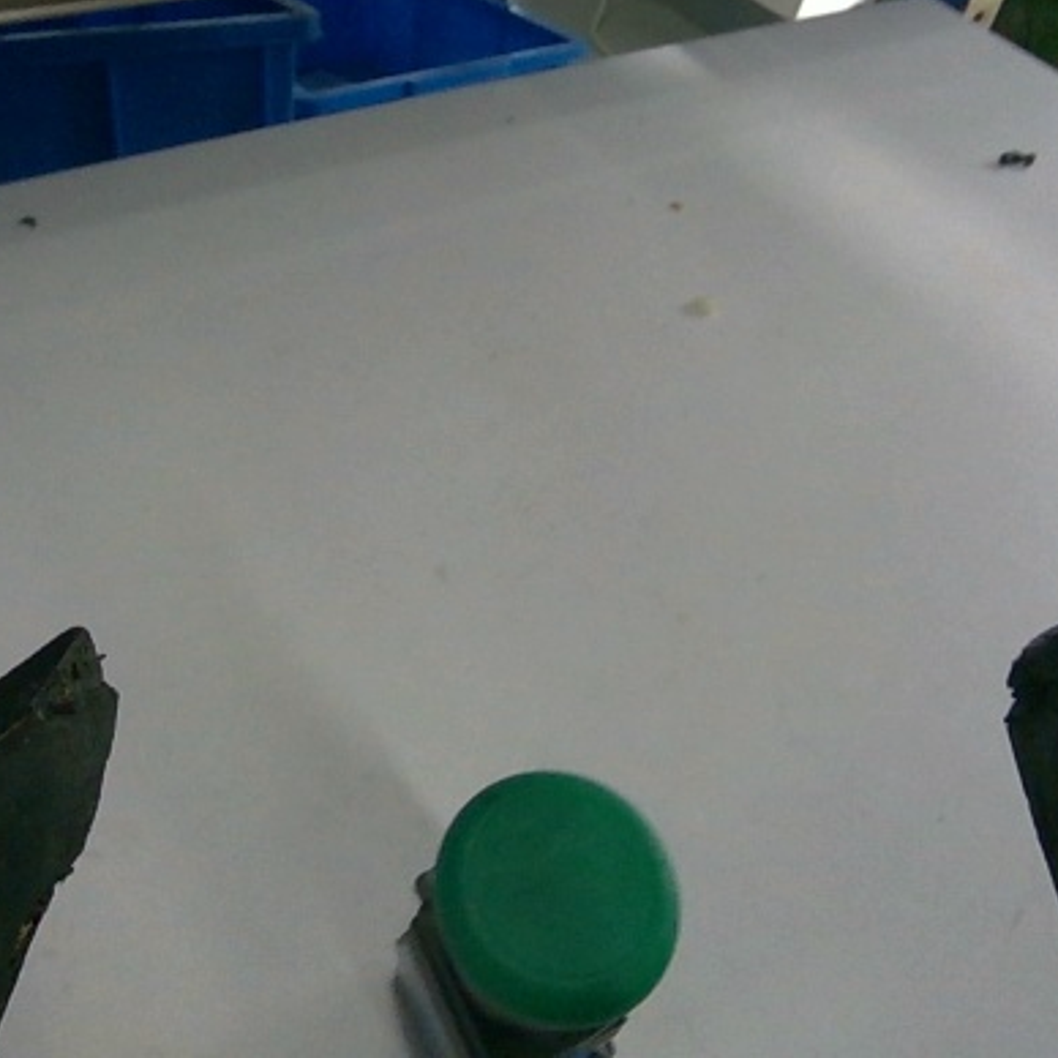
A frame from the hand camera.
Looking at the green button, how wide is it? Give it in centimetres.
3.6 cm

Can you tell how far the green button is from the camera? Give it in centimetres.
15.9 cm

